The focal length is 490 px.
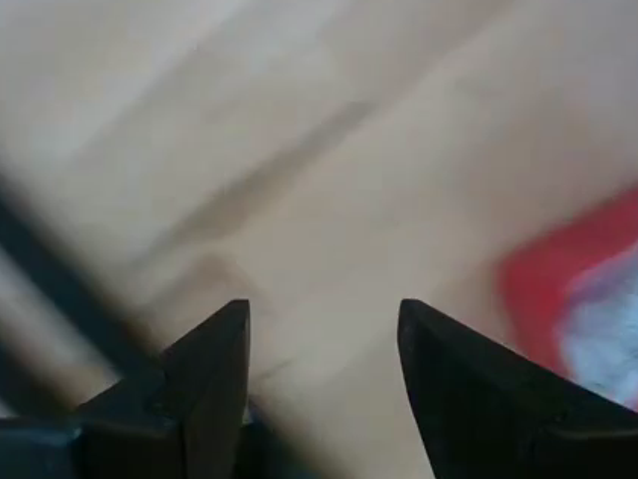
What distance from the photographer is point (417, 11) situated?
0.792 ft

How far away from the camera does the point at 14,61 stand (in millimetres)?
217

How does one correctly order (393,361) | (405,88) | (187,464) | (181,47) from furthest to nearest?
(393,361) → (405,88) → (181,47) → (187,464)

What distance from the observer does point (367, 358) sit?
272 mm

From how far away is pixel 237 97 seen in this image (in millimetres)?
236

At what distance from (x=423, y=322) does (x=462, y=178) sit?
182mm

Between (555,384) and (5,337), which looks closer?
(555,384)

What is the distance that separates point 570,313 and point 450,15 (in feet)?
0.510

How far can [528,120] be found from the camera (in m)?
0.261

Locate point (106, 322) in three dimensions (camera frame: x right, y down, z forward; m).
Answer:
(-0.108, 0.042, 0.242)

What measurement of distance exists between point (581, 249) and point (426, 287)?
0.261 ft

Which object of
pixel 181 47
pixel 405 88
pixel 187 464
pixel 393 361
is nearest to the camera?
pixel 187 464

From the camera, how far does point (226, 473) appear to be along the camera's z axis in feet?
0.265

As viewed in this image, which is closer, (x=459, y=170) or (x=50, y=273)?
(x=50, y=273)

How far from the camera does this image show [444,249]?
0.876ft

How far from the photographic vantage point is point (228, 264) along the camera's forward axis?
25.0cm

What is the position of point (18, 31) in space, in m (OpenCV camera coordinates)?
(-0.140, -0.097, 0.215)

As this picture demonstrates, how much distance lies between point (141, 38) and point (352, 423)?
229mm

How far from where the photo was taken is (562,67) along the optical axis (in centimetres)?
25.8

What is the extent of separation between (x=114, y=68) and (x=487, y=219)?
0.203 metres

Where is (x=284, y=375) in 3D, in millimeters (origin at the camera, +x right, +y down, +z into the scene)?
(-20, 74, 266)

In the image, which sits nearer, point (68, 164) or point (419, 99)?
point (68, 164)

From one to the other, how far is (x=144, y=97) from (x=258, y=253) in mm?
95
